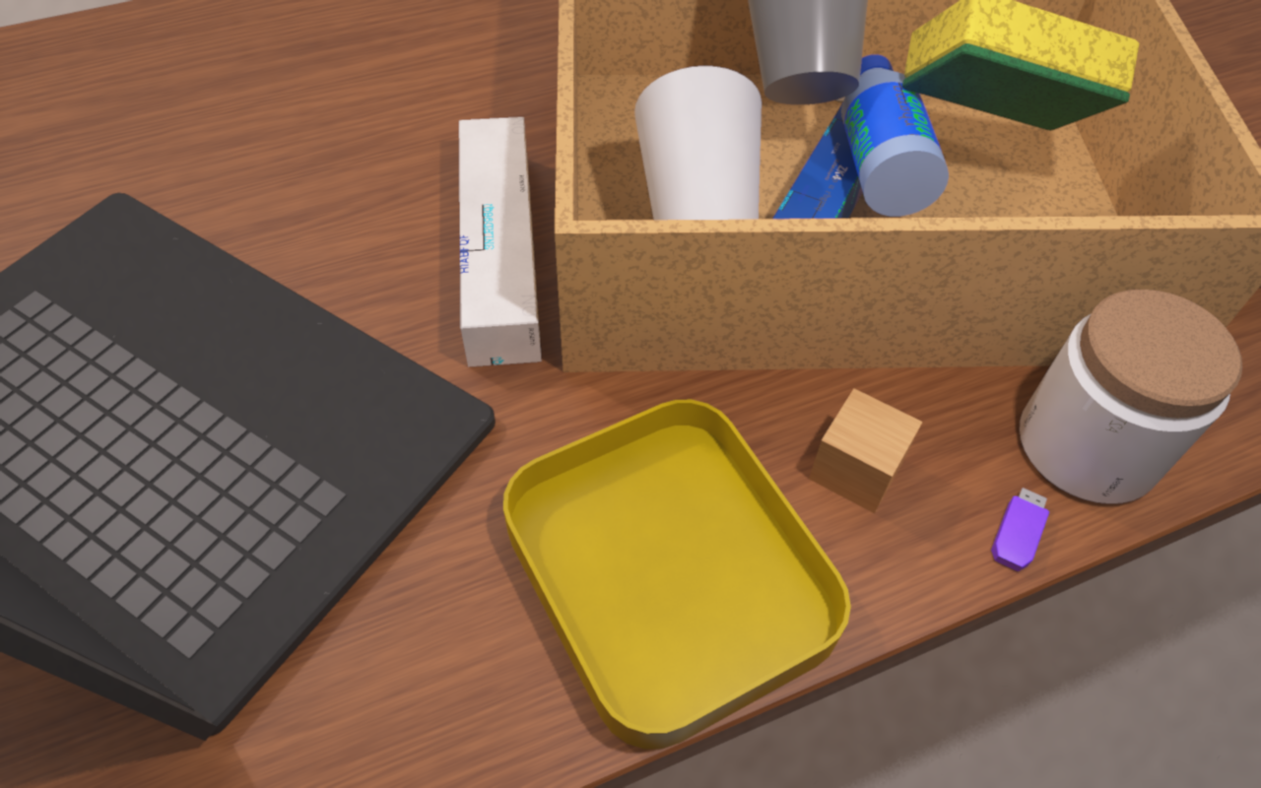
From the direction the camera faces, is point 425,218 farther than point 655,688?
Yes

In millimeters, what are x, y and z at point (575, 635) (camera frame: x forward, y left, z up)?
(496, 28, -124)

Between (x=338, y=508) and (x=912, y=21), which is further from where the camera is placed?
(x=912, y=21)

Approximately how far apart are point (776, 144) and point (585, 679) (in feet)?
1.414

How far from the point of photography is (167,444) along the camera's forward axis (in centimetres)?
54.6

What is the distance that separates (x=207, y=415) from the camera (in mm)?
559

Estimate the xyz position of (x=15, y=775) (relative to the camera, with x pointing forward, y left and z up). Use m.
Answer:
(0.454, 0.289, -0.179)

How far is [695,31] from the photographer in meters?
0.735

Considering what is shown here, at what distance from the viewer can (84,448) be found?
54.4 centimetres

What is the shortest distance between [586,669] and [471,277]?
25.1 centimetres

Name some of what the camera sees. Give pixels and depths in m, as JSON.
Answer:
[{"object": "cup", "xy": [701, 144], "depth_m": 0.565}, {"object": "plug", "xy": [1021, 530], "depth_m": 0.530}]

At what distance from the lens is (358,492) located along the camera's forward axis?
0.532 metres

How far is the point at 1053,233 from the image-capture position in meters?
0.512

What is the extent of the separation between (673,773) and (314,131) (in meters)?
0.788

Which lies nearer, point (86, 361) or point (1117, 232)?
point (1117, 232)

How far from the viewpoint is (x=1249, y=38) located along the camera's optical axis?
2.676ft

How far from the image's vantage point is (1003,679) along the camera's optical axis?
1174 mm

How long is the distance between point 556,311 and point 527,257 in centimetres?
4.4
